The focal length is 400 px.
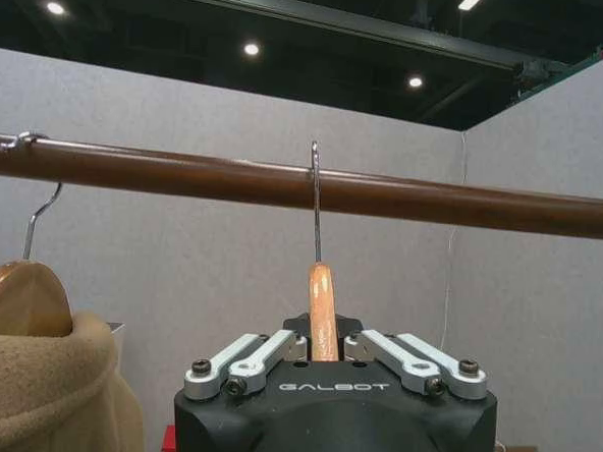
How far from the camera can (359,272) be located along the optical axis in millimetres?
981

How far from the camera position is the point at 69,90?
0.884 metres

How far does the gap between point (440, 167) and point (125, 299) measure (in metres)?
0.863

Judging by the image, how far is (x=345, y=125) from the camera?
39.57 inches

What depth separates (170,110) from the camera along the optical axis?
0.923 meters

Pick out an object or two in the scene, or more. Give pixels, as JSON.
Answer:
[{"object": "light wooden hanger", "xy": [323, 303]}]

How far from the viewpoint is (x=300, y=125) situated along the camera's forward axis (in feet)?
3.212

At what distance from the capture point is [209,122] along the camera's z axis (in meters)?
0.937

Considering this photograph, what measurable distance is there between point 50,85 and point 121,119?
166 mm

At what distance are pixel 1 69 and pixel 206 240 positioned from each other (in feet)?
1.881

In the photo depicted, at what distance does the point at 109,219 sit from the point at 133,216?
52 mm

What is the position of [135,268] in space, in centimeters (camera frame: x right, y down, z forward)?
(-36.9, 9.4, 88.1)

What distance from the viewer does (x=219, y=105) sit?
94.4 centimetres

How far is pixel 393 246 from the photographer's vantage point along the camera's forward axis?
1006 mm

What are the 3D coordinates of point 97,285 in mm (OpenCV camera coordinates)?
(-448, 131, 864)
